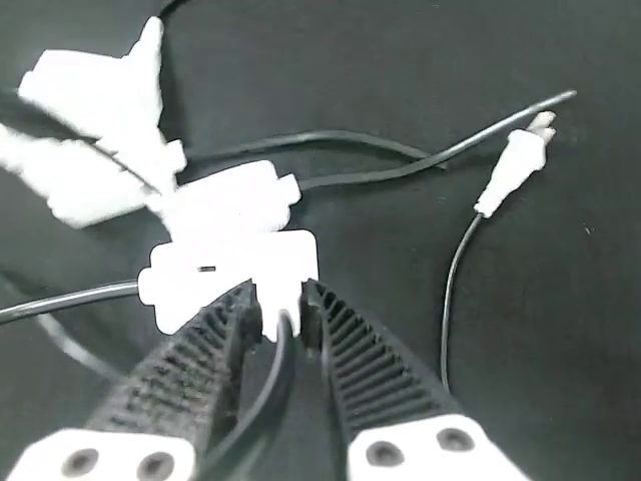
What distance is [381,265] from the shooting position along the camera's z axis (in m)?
0.209

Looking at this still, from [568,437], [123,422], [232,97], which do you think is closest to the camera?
[123,422]

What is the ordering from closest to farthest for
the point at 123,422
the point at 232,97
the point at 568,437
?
the point at 123,422, the point at 568,437, the point at 232,97

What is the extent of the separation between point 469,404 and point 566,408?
4.1 centimetres

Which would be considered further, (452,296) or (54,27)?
(54,27)

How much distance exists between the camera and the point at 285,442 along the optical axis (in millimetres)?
193

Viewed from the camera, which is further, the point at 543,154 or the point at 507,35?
the point at 507,35

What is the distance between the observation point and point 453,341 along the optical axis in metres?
0.201

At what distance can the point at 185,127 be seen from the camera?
0.735 feet

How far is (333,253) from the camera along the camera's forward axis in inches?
8.26

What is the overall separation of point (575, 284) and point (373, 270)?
0.091 m

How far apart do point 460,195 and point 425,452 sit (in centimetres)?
15.9

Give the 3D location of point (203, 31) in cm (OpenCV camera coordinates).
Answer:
(-5.7, -10.4, 23.6)

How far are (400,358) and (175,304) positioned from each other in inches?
3.09

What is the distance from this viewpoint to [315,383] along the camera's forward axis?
197 mm

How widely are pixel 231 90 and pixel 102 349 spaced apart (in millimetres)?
136

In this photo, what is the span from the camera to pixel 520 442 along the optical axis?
19.1 cm

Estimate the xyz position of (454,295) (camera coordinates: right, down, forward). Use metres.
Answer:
(0.063, 0.028, 0.205)

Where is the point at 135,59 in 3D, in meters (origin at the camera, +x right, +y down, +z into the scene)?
(-0.086, -0.083, 0.219)

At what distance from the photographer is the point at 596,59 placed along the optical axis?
0.231 meters

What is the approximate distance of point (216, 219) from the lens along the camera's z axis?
0.643 ft

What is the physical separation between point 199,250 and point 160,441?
0.253ft

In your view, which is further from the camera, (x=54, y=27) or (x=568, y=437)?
(x=54, y=27)
